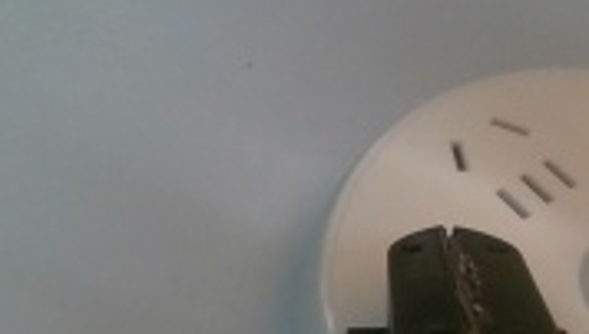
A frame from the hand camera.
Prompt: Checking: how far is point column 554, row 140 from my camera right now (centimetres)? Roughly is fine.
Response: 14 cm

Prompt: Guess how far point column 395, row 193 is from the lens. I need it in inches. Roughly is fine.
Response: 5 in

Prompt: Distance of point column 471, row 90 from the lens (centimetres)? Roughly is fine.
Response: 15 cm

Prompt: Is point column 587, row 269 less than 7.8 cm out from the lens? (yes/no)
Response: no

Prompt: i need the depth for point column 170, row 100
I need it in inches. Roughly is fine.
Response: 7 in

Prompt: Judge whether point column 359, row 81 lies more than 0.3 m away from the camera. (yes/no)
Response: no

